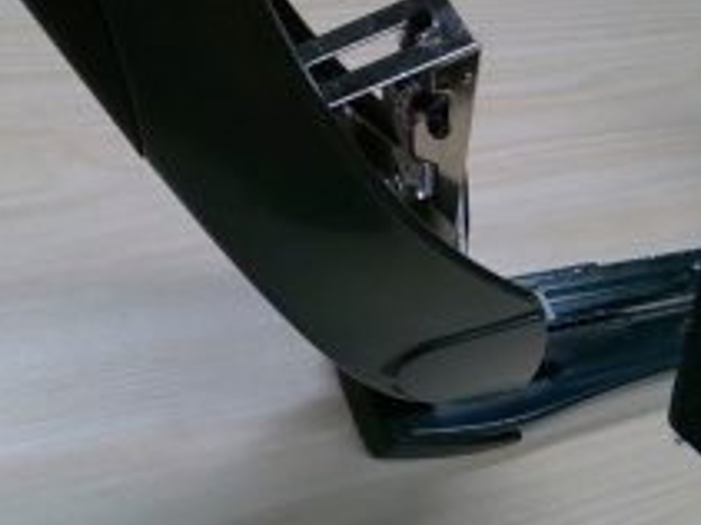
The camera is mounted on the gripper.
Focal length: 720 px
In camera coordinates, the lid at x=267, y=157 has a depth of 3.4 inches.
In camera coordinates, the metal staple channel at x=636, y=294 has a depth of 9.1 inches.
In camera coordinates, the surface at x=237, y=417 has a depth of 8.6 inches.
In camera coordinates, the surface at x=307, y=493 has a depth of 8.3 inches.
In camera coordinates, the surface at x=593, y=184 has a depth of 12.7 inches.
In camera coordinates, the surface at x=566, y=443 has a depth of 9.7 inches.
